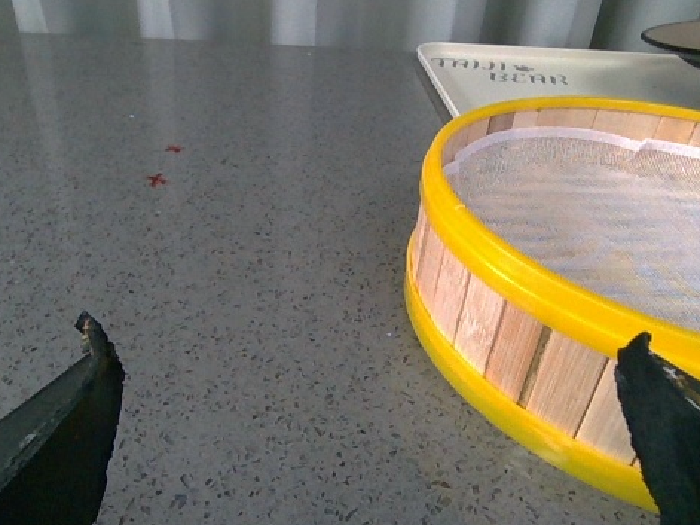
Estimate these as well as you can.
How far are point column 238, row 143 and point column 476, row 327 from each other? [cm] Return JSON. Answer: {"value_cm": 26}
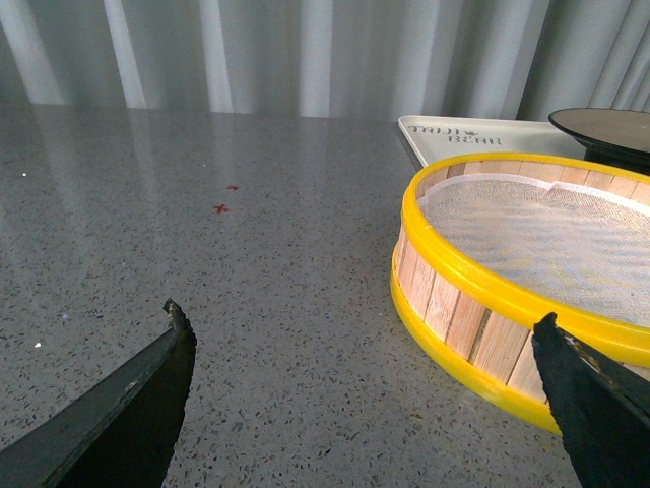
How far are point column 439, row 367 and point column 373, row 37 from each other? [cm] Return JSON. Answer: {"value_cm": 54}
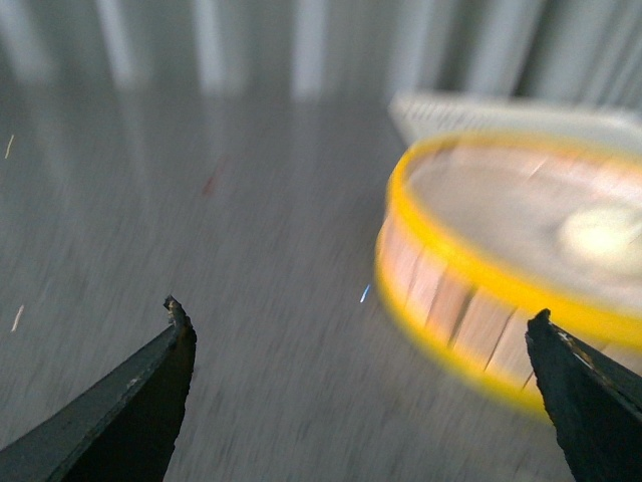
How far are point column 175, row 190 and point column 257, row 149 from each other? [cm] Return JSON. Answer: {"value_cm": 11}
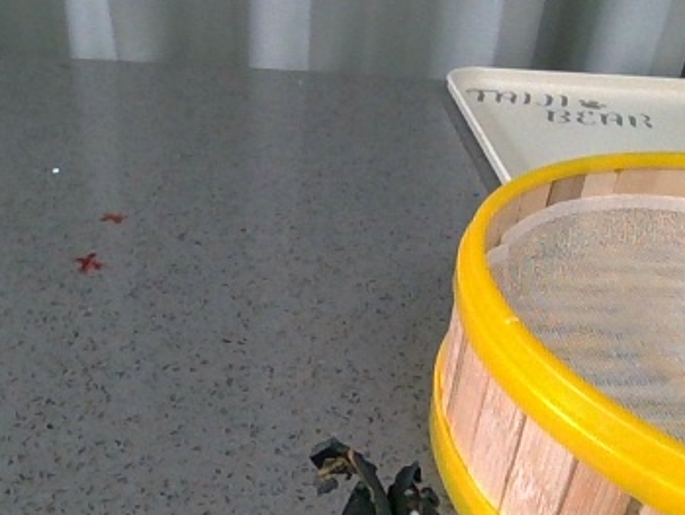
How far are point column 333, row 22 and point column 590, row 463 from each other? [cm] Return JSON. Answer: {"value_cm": 52}
